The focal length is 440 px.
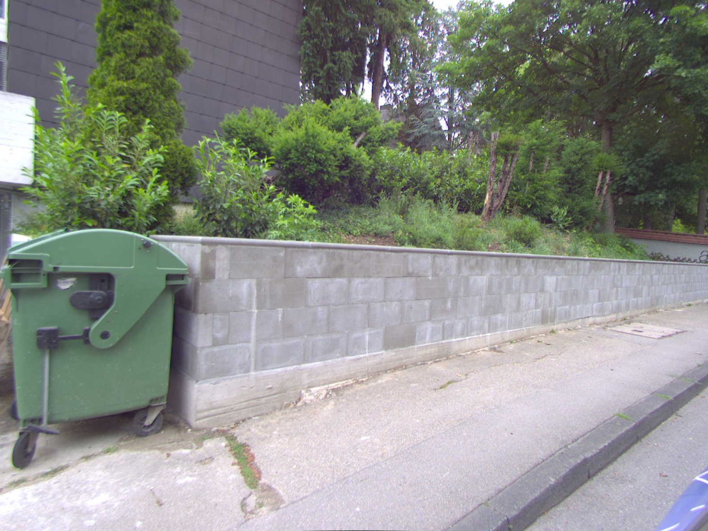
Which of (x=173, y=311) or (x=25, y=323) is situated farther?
(x=173, y=311)

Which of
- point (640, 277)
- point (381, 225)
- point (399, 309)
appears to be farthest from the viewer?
point (640, 277)

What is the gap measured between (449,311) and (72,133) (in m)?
4.40

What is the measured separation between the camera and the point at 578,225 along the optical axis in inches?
519

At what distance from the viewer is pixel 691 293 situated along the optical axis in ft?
41.1

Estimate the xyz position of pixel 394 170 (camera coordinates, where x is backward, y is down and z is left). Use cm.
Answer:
(-979, -204, -92)

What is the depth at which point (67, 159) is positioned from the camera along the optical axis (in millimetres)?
4118

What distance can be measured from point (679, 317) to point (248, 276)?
32.3 ft

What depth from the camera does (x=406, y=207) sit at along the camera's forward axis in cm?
811

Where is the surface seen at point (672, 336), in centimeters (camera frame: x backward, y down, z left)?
(-726, 114, -529)

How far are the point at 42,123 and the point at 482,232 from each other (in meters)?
7.55

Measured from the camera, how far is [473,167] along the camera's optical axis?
38.9ft

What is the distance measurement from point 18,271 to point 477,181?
1055cm

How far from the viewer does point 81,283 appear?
9.25ft

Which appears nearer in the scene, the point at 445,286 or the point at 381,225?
the point at 445,286

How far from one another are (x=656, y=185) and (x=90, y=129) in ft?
63.3

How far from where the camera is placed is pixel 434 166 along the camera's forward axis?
10386 millimetres

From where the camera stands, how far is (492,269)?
588 cm

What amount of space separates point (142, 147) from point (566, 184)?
489 inches

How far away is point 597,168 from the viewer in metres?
13.1

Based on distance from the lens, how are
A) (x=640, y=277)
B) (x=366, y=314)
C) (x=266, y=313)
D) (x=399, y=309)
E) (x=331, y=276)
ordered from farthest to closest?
(x=640, y=277), (x=399, y=309), (x=366, y=314), (x=331, y=276), (x=266, y=313)

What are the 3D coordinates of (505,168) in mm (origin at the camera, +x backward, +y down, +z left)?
(-10215, -2180, -3541)
